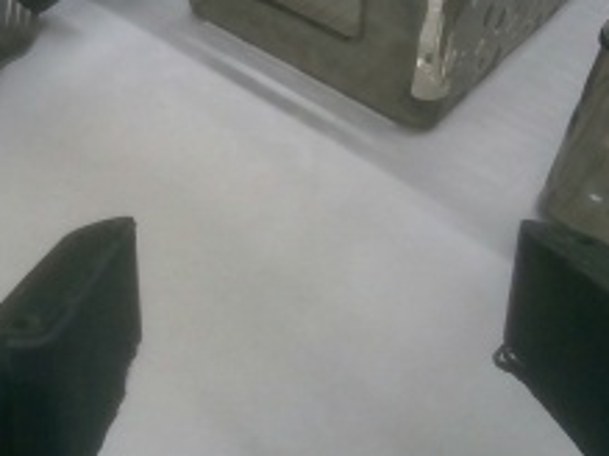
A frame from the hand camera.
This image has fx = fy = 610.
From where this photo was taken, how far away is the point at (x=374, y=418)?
18.7 cm
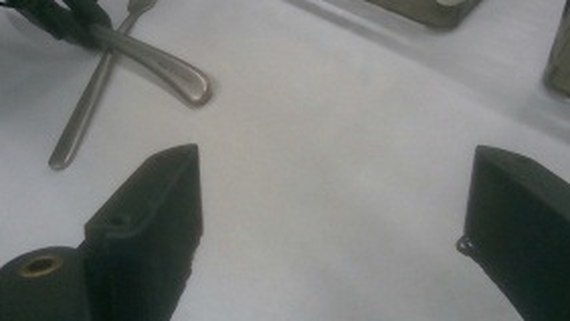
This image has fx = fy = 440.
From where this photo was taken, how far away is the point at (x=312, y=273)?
18.1 cm
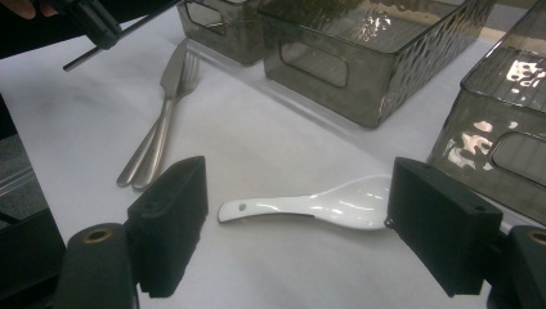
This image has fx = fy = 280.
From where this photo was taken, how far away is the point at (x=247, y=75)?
34.3 cm
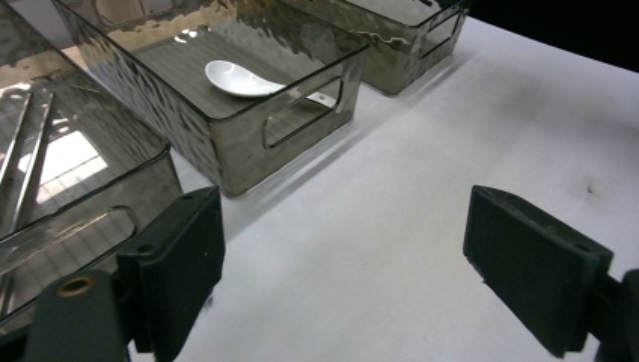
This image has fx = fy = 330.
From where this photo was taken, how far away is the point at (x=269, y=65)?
37.1 cm
